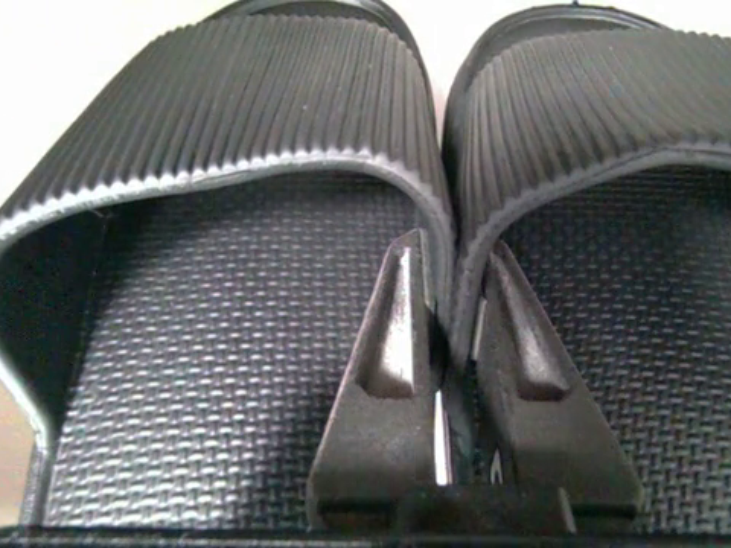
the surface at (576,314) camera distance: 5.3 inches
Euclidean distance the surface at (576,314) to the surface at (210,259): 4.1 inches
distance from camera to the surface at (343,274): 5.6 inches
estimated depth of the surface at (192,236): 5.8 inches
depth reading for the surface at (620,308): 5.3 inches
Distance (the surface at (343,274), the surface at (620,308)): 3.1 inches
